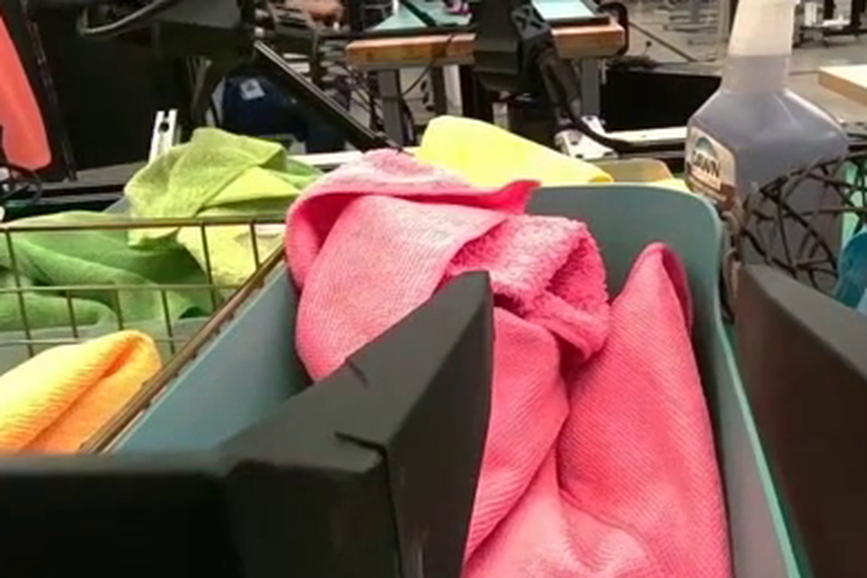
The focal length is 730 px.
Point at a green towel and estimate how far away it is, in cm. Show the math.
Location: (85, 256)
Opposite edges: (78, 214), (78, 325)
Apparent size = 325 - 214 = 111 px
Actual size ~ 5.9 cm
Depth = focal length * actual size / apparent size = 730 * 5.9 / 111 = 38.8 cm
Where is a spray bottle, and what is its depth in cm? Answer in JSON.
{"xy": [761, 134], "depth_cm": 43.7}
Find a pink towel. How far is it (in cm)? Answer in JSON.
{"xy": [599, 503], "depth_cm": 28.1}
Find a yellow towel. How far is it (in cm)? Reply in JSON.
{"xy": [465, 145], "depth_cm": 52.7}
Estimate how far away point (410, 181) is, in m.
0.33
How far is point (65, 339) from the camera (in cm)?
37.0
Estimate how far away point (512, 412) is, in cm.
27.7
